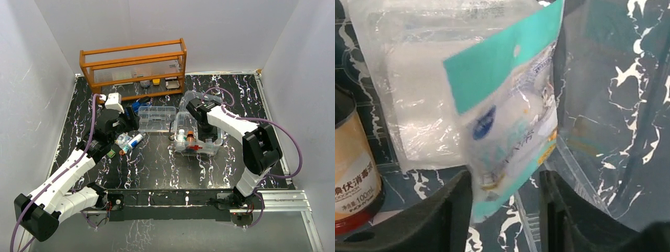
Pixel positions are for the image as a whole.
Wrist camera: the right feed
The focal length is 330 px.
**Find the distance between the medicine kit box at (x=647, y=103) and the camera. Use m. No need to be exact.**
0.22 m

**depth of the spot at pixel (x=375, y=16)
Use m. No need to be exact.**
0.15 m

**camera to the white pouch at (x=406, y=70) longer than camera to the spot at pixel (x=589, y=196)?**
nope

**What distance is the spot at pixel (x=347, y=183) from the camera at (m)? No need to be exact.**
0.16 m

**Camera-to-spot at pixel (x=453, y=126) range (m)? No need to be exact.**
0.18 m

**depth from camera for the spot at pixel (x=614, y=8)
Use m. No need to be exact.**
0.18 m

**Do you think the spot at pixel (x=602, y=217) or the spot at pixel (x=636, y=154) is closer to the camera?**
the spot at pixel (x=602, y=217)

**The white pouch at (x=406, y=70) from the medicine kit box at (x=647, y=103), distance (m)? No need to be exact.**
0.16 m

